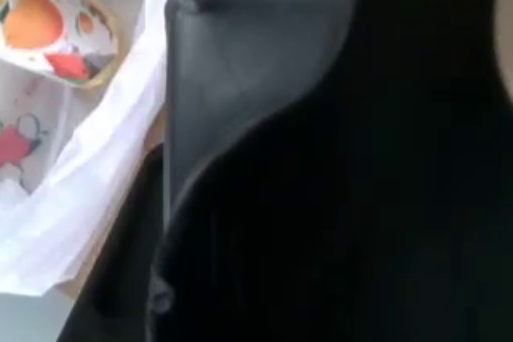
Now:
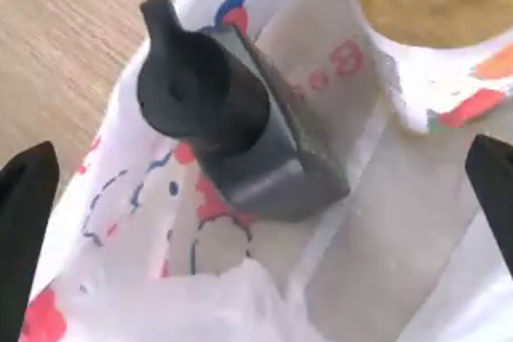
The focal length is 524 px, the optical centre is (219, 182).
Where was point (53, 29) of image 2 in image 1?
out of view
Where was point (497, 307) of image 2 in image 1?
[61, 153]
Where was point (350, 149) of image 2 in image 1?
[53, 106]
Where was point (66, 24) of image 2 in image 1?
out of view
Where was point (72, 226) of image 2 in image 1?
out of view
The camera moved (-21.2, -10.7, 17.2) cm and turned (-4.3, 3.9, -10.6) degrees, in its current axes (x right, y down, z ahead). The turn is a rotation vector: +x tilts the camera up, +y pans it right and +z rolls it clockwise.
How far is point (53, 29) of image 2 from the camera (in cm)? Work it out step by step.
In image 1: out of view, so can't triangulate
Depth by eye ≈ 32.9 cm
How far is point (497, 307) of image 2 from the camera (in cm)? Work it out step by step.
In image 1: (61, 153)
Lens distortion: small
Without the rotation = (61, 153) rotated by (4.3, -3.9, 10.6) degrees = (32, 79)
Parallax in x = 32 - 497 = -465 px
Pixels from centre = 32 - 219 = -187 px
Depth = (focal length × move right - pixels from centre × move ahead) / parallax = (524 × (-21.2) - (-187) × 17.2) / (-465) = (-11108.8 - (-3216.4)) / (-465) = -7892.4 / (-465) = 17.0 cm
